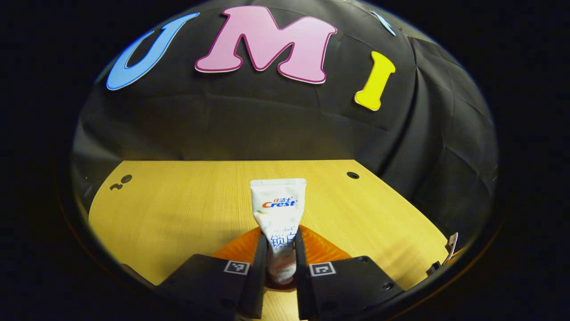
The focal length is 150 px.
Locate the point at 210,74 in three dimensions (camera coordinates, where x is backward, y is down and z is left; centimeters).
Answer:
(-25.6, -25.9, 18.7)

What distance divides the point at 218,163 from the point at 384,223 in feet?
1.829

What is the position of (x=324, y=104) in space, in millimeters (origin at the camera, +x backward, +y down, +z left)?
(-397, -210, -125)

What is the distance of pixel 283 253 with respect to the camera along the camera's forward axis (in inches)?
4.23

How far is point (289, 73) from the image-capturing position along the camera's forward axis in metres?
0.313

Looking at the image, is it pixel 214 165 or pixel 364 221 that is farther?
pixel 214 165

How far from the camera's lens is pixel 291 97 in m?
0.367

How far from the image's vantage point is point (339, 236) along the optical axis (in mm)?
257

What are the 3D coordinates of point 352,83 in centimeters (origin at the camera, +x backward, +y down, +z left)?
(-36.5, -30.6, -22.8)

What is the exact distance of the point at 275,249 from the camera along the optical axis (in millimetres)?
108

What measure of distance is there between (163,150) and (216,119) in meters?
0.237

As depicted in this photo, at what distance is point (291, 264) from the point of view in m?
0.104

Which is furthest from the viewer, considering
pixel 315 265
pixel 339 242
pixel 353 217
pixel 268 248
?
pixel 353 217

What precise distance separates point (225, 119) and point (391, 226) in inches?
22.76

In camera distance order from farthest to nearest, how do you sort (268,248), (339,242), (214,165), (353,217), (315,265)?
(214,165) > (353,217) > (339,242) > (268,248) > (315,265)

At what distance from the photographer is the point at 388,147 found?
2.027 ft

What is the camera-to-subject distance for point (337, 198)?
1.260 feet

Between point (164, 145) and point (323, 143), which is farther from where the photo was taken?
point (323, 143)

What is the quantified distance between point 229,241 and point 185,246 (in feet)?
0.302

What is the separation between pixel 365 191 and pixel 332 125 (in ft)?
0.933

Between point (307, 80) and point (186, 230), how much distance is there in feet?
1.682

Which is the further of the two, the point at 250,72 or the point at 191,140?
the point at 191,140

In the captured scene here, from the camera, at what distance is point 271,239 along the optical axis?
4.38 inches
